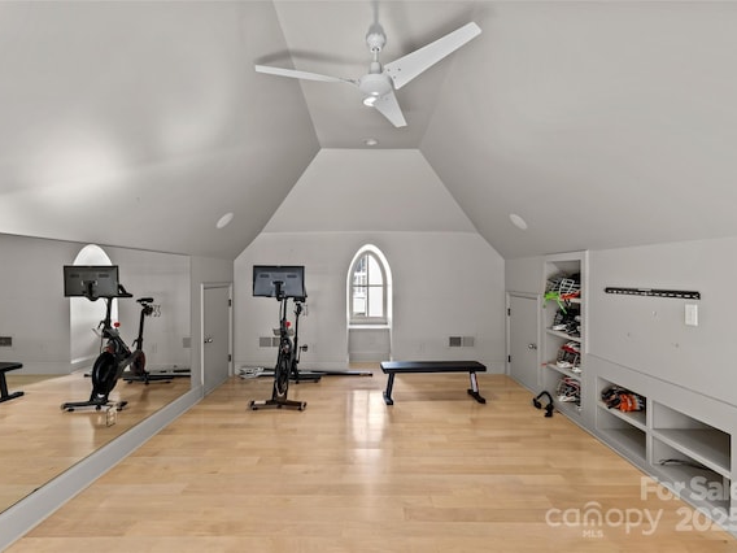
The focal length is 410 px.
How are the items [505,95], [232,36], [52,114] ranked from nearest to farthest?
[52,114], [232,36], [505,95]

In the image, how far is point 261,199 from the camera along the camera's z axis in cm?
540

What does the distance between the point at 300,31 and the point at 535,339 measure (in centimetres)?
469

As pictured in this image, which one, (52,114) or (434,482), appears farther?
(434,482)

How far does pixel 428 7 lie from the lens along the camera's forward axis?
2629mm

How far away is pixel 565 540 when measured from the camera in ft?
8.47

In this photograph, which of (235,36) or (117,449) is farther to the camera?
(117,449)

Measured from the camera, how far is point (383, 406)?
200 inches

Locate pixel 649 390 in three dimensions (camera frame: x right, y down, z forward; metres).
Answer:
(2.27, 0.92, 3.39)

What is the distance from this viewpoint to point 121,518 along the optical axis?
2758 millimetres

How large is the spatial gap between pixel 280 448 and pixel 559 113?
3.59 metres

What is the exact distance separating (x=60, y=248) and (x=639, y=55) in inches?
152

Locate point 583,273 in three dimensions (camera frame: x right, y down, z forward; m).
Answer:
(2.26, -0.03, 4.41)

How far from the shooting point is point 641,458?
11.4ft

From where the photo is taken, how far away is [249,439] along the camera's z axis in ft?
13.3

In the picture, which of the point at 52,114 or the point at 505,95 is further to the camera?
the point at 505,95

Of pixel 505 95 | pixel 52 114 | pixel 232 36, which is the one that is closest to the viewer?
pixel 52 114

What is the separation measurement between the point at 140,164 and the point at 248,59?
1074 mm

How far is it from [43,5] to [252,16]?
127 cm

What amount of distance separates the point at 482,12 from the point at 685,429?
3.45 metres

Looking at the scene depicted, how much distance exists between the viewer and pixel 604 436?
401 cm

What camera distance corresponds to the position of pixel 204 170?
3.66 meters

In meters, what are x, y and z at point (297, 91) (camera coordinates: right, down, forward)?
(-0.65, -1.70, 3.79)
